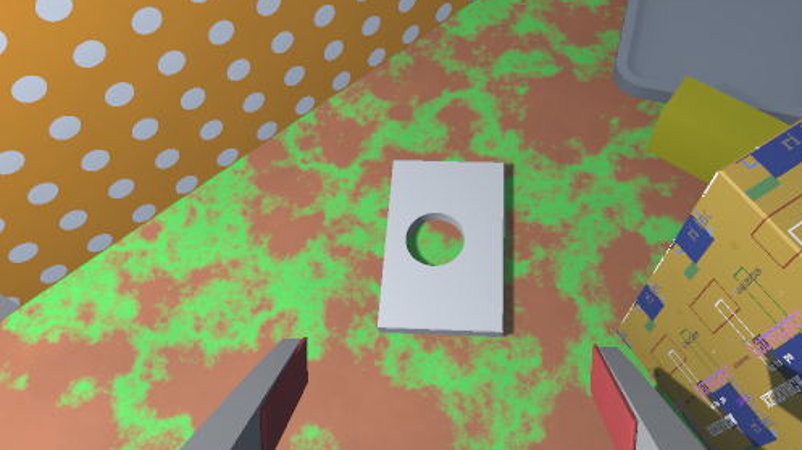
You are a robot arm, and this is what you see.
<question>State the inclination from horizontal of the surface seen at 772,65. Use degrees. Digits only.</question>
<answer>0</answer>
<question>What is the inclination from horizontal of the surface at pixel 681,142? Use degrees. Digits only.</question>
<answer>90</answer>
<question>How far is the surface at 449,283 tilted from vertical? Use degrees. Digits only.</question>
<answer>90</answer>
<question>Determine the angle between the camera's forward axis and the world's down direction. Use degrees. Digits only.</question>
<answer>27</answer>
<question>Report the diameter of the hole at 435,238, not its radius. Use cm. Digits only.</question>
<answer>2.9</answer>
